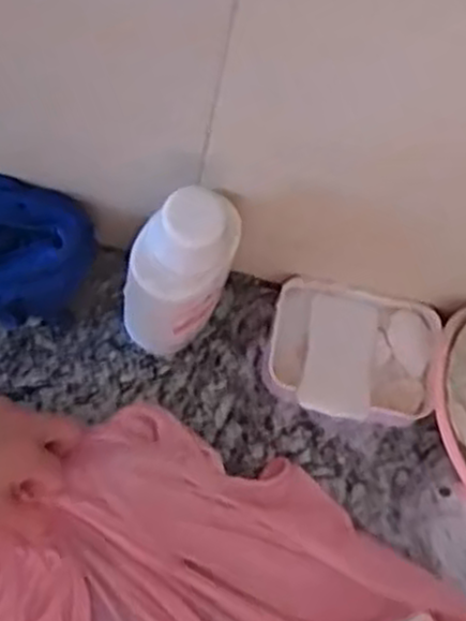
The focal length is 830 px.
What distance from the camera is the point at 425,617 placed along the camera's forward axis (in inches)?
24.19

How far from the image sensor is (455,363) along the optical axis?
24.10 inches

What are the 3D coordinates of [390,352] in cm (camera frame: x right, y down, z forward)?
(12.1, 3.1, 67.1)

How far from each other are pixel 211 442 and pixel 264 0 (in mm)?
386

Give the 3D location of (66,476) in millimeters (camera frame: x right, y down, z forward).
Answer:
(-121, 120, 614)

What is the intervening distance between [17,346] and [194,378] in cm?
14.0

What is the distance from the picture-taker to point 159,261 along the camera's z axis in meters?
0.506

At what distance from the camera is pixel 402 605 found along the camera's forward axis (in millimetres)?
618

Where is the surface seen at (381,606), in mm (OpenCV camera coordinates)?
(101, 201, 618)

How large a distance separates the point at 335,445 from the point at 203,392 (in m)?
0.109

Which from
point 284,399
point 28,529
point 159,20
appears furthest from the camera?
point 284,399

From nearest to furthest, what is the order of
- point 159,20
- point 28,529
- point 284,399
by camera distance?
point 159,20 → point 28,529 → point 284,399

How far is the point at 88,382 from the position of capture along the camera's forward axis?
64.8 centimetres

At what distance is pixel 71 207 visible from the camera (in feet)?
1.909

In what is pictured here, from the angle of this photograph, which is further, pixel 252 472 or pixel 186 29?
pixel 252 472

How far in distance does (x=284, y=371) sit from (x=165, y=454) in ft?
0.350

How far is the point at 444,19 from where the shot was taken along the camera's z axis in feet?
1.106

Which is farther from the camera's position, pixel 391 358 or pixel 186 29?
pixel 391 358

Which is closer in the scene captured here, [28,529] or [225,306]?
[28,529]

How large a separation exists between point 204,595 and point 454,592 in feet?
0.577

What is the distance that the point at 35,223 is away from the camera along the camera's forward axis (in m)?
0.565

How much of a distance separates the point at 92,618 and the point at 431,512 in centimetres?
25.6

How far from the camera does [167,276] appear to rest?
508 millimetres
